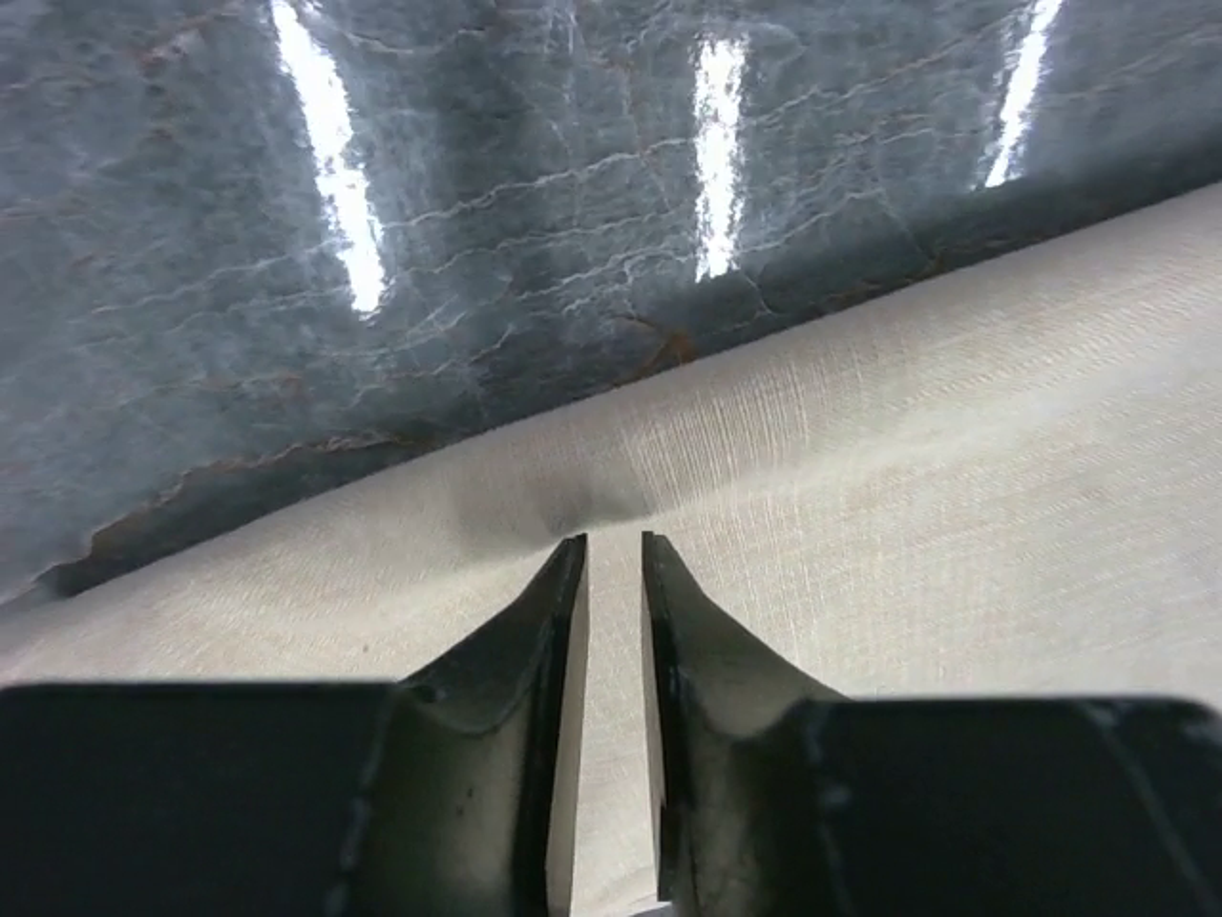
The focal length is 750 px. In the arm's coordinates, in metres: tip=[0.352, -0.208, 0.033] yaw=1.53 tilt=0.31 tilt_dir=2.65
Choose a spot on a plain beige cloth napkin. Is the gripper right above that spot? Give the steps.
Plain beige cloth napkin: pixel (948, 486)
Where the gripper would land: (607, 522)
Gap right in the picture ≈ 0.081 m
Gap up in the picture ≈ -0.004 m
Picture right, in the arm's axes = (cos(yaw), sin(yaw)) = (cos(1.53), sin(1.53)) = (0.041, 0.999)
Picture up, in the arm's axes = (-sin(yaw), cos(yaw)) = (-0.999, 0.041)
Move = gap right × picture right + gap up × picture up = 0.081 × (0.041, 0.999) + (-0.004) × (-0.999, 0.041) = (0.007, 0.081) m
New position = tip + move = (0.352, -0.208) + (0.007, 0.081) = (0.359, -0.127) m
Length of the move = √(0.007² + 0.081²) = 0.081 m
Lined up (within 0.02 m)? 0.081 ≥ 0.02, so no
